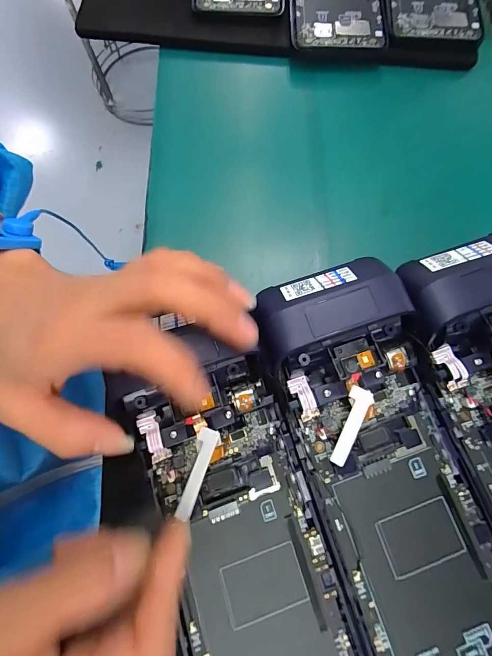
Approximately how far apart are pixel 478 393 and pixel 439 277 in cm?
7.6

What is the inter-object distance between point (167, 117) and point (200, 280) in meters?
0.29

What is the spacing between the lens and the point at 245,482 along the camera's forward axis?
20.3 cm

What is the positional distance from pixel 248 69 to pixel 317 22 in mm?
68

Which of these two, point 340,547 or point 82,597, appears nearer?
point 82,597

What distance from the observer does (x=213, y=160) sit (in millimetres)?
401

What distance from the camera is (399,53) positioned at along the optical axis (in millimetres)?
255

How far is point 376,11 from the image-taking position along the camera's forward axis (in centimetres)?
25.0

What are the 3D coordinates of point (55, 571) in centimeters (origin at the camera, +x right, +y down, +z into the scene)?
(-7.7, 9.3, 16.1)

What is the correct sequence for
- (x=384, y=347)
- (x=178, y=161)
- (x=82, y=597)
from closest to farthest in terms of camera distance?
(x=82, y=597), (x=384, y=347), (x=178, y=161)

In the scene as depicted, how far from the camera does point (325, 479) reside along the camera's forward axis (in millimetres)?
209

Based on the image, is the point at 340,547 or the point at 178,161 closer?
the point at 340,547

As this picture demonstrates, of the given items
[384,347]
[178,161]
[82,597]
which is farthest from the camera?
[178,161]

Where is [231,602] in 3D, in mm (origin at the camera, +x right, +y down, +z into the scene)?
(-7, 129, 202)

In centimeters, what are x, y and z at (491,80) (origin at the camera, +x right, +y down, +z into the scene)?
(21.4, -21.8, 27.3)

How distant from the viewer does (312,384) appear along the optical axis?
20.2cm

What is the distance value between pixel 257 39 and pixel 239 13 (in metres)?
0.03

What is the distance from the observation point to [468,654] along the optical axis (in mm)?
202

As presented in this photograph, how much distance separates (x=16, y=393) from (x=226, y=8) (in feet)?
1.07

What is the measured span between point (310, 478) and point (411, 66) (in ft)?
1.07

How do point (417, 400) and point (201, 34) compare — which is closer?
point (417, 400)

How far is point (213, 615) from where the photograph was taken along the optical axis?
201 mm

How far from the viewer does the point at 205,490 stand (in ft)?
0.66
